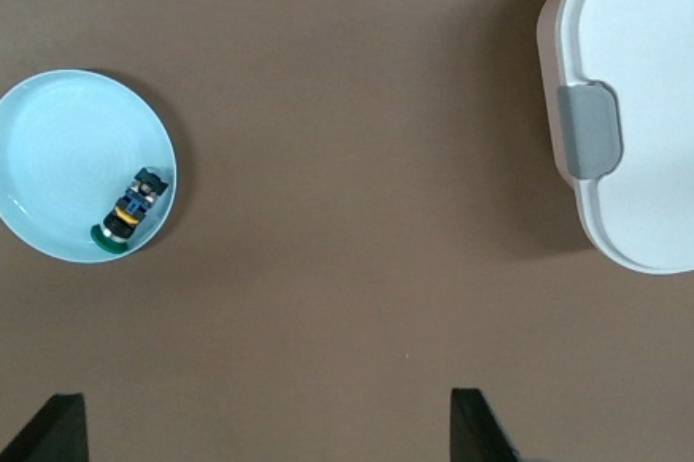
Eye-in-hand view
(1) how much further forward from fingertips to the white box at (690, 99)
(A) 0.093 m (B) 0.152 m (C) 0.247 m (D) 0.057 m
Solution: C
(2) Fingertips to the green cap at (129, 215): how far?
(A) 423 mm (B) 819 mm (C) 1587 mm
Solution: A
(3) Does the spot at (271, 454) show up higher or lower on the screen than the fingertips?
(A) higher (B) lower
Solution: B
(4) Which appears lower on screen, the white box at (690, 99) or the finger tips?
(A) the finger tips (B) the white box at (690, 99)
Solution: A
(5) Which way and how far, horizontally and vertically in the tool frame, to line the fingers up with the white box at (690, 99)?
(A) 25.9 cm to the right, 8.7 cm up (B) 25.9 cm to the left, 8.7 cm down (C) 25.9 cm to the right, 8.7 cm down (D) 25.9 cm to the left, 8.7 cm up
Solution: A
